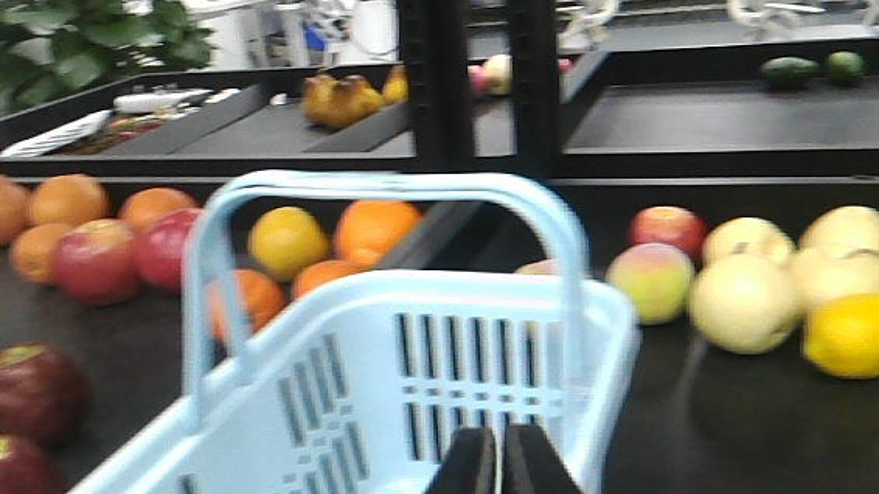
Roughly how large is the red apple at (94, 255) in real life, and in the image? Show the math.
Physical span ≈ 9.2 cm
Opposite edges: (90, 221), (101, 305)
Span in the image = sqrt((101 - 90)^2 + (305 - 221)^2) = 85 px
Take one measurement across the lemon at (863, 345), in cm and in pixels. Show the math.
Physical span ≈ 6.5 cm
Opposite edges: (863, 294), (863, 378)
Span in the image = 378 - 294 = 84 px
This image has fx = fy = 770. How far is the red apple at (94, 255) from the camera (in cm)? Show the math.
Distance = focal length * physical span / span in the image = 770 * 9.2 / 85 = 83.3 cm
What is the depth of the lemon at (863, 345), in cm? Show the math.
Distance = focal length * physical span / span in the image = 770 * 6.5 / 84 = 59.6 cm
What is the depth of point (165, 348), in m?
0.76
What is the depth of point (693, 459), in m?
0.54
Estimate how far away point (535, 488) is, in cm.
9.5
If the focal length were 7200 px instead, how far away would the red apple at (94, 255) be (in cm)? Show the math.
Distance = focal length * physical span / span in the image = 7200 * 9.2 / 85 = 779.3 cm
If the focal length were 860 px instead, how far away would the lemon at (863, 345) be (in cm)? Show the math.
Distance = focal length * physical span / span in the image = 860 * 6.5 / 84 = 66.5 cm
